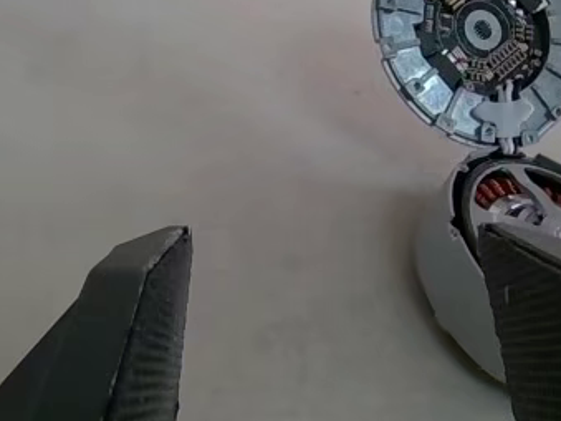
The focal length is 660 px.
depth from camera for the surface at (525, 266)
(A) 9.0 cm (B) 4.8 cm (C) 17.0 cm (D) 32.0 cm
(A)
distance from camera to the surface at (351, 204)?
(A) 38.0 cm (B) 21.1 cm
(B)
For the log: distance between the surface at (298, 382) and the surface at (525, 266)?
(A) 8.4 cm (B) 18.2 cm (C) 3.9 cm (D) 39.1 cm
(A)
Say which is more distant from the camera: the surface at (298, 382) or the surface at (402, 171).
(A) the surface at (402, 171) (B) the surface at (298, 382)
(A)
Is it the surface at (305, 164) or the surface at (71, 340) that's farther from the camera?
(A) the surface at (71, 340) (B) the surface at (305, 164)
(B)
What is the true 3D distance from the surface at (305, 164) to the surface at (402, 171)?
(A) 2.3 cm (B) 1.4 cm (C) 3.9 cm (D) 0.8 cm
(C)
